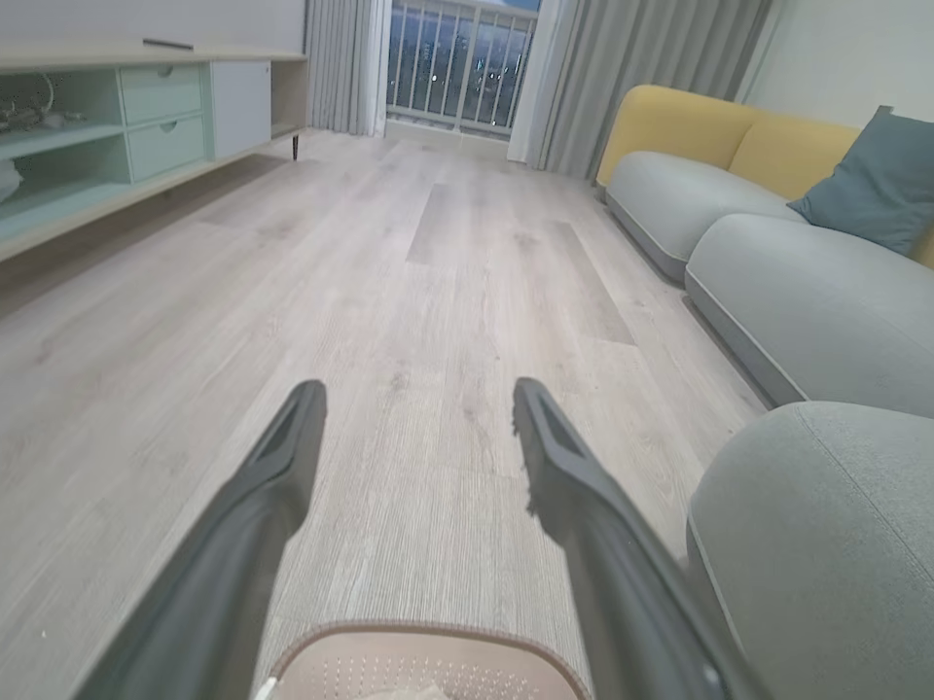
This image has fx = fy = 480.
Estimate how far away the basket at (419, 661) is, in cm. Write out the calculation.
Physical span ≈ 26.4 cm
Endpoints: (277, 661), (561, 661)
Span in the image = 561 − 277 = 284 px
Distance from the camera = focal length × physical span ÷ span in the image = 480 × 26.4 ÷ 284 = 44.6 cm
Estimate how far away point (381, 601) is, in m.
0.626
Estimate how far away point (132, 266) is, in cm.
127.0
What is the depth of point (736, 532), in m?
0.565
